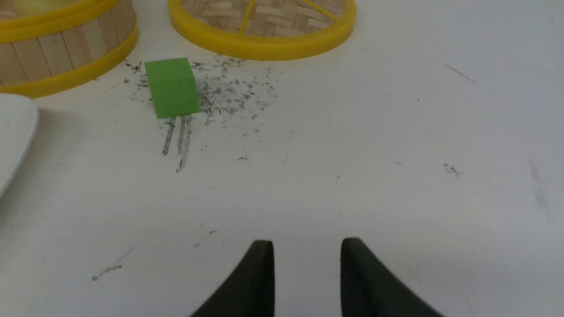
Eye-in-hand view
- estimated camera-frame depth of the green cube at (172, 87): 31.7 cm
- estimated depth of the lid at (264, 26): 43.4 cm
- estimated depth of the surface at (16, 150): 27.1 cm
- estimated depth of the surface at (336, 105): 35.9 cm
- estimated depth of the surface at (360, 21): 48.5 cm
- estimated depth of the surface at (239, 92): 36.5 cm
